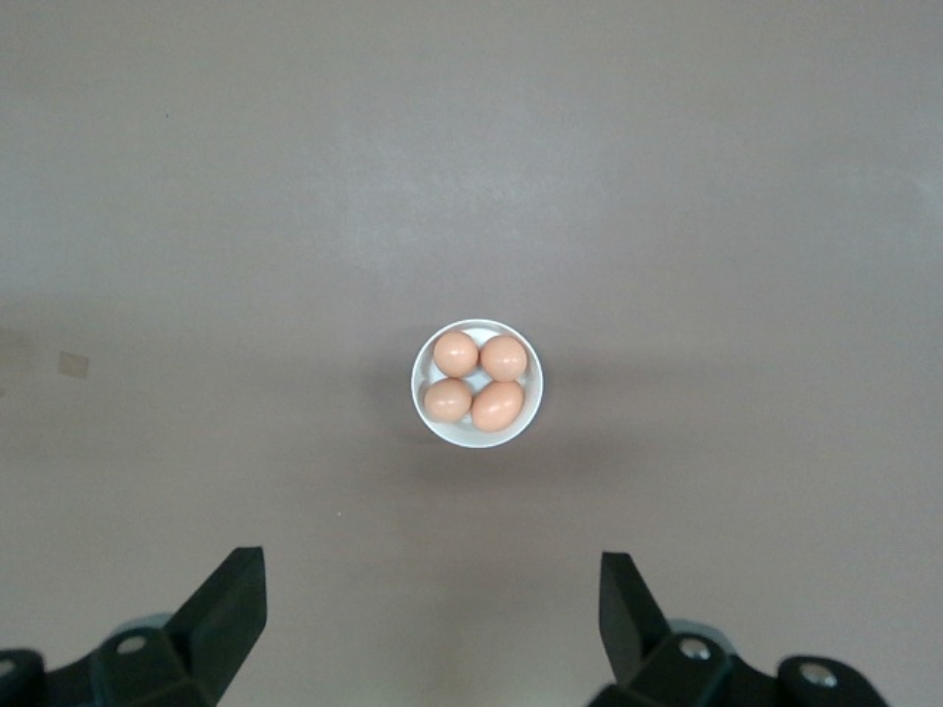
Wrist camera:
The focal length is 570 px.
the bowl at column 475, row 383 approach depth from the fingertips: 37 cm
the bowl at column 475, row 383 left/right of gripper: Right
